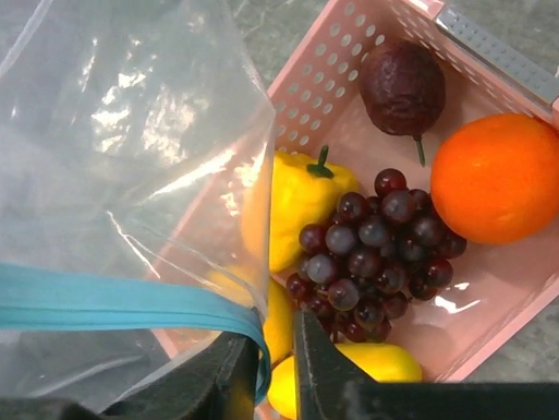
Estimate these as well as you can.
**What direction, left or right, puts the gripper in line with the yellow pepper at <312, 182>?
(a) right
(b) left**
a

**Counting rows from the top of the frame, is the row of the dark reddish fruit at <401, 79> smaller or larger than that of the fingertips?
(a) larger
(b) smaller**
b

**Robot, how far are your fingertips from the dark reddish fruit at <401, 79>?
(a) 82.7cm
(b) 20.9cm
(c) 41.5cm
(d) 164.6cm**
b

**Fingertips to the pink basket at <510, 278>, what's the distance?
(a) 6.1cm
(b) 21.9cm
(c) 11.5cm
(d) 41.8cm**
b

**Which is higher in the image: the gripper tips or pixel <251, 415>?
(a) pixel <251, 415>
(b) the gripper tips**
b

